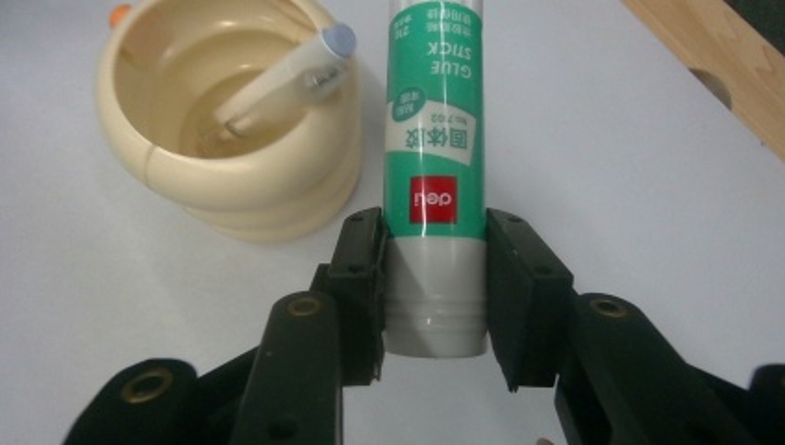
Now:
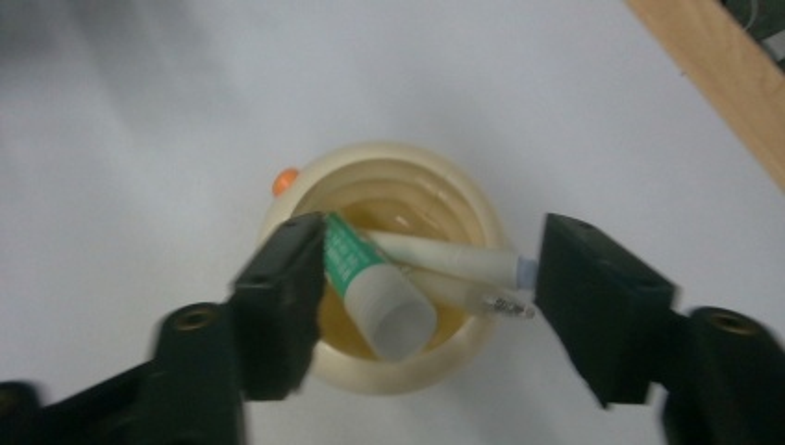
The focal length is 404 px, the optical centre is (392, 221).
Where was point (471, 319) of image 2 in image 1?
[311, 115]
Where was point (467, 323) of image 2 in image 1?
[307, 118]
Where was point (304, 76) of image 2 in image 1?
out of view
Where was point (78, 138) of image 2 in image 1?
out of view
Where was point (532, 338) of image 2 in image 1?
hidden
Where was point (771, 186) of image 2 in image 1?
[654, 41]
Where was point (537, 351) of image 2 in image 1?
hidden
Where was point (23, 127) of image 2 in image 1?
out of view
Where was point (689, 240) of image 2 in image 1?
[581, 96]
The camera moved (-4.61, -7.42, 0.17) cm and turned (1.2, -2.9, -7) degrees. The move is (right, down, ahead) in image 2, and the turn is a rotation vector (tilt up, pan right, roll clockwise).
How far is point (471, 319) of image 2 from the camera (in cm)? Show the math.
Match in image 1: (311, 115)
Lens distortion: small
With the camera's turn undone = (311, 115) rotated by (-1.2, 2.9, 7) degrees = (345, 117)
Shift in y = 117 - 319 = -202 px
Pixels from centre = 117 - 221 = -104 px
Depth = (focal length * move down - pixels from centre * move ahead) / shift = (404 * (-7.42) - (-104) * 0.17) / (-202) = (-2997.68 - (-17.68)) / (-202) = -2980 / (-202) = 14.8 cm
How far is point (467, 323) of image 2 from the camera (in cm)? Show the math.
Match in image 1: (307, 118)
Lens distortion: small
With the camera's turn undone = (307, 118) rotated by (-1.2, 2.9, 7) degrees = (341, 120)
Shift in y = 120 - 323 = -203 px
Pixels from centre = 120 - 221 = -101 px
Depth = (focal length * move down - pixels from centre * move ahead) / shift = (404 * (-7.42) - (-101) * 0.17) / (-203) = (-2997.68 - (-17.17)) / (-203) = -2980.51 / (-203) = 14.7 cm
